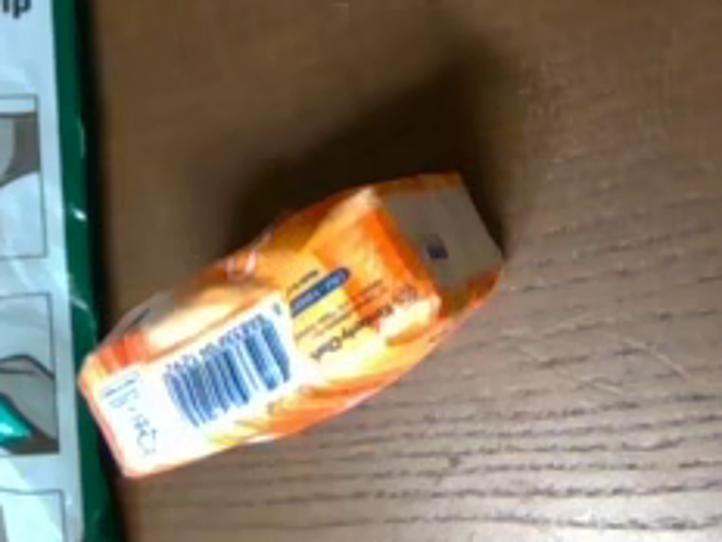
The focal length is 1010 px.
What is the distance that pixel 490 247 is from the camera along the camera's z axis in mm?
205

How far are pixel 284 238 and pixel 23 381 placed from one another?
0.10 m

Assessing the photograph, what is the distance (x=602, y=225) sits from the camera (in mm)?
206

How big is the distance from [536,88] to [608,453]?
0.08m

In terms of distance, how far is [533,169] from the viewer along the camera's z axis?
208 mm

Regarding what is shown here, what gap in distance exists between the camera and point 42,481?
244mm

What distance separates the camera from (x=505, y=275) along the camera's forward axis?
21.4 centimetres

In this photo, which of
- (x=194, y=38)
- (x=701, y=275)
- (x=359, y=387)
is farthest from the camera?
(x=194, y=38)

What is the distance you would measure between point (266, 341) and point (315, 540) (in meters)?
0.08

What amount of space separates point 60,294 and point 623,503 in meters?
0.13

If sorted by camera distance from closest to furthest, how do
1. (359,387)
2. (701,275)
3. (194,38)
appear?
(359,387) → (701,275) → (194,38)

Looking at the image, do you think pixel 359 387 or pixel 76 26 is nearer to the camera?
pixel 359 387

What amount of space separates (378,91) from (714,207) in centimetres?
7.1

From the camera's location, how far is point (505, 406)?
0.720 ft

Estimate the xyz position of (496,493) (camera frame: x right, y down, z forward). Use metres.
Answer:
(0.029, 0.048, 0.224)

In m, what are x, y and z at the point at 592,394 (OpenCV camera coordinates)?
(0.047, 0.025, 0.213)

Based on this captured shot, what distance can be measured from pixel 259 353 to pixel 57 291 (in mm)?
80

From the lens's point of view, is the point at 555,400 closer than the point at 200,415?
No

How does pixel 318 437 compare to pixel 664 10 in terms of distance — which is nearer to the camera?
pixel 664 10

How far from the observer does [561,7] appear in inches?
7.90

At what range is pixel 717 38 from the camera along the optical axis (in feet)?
0.63

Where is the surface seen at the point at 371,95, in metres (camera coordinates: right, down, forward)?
(0.002, -0.038, 0.216)

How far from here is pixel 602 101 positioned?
0.20m
